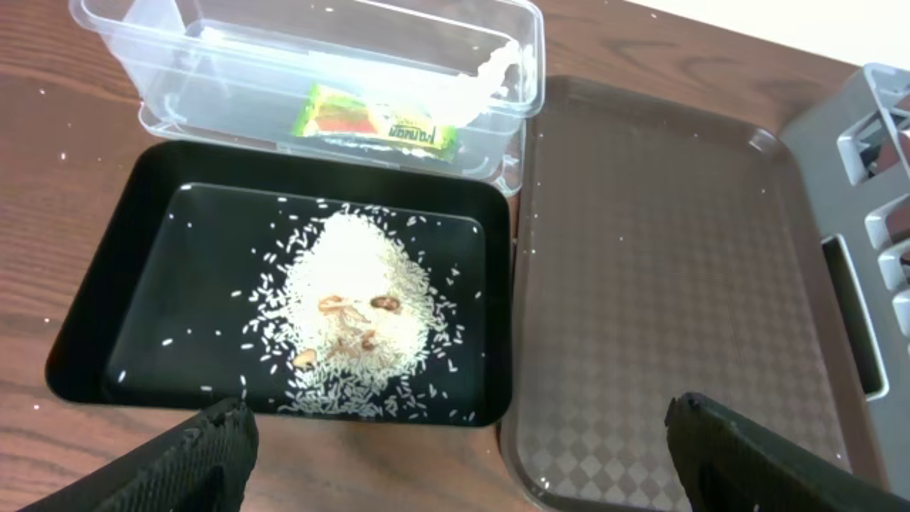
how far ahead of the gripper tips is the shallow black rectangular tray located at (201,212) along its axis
26.2 centimetres
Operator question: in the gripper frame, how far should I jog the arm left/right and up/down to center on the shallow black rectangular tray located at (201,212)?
left 19.8 centimetres / down 5.3 centimetres
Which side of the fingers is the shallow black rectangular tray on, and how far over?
left 19.8 centimetres
